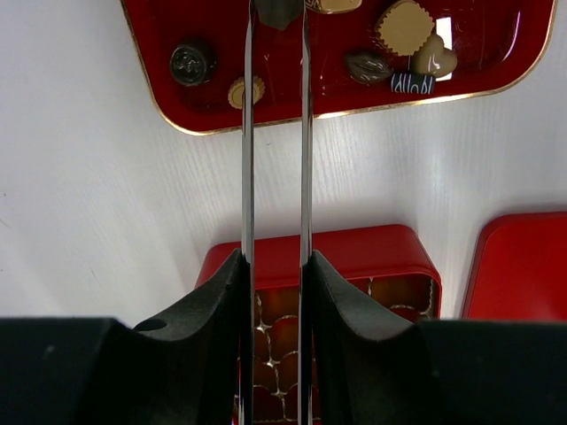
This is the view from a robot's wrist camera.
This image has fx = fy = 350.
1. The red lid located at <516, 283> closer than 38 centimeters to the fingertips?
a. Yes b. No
a.
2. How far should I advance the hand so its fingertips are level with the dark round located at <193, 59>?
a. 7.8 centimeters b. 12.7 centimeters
b.
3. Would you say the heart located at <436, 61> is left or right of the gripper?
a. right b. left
a.
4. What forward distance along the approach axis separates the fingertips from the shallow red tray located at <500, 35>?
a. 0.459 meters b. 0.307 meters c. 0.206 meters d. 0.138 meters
d.
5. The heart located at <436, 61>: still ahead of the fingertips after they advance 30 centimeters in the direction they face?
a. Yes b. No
b.
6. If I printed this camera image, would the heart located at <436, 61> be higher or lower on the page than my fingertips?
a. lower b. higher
b.
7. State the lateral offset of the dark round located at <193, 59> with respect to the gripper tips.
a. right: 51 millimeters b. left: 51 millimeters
b.
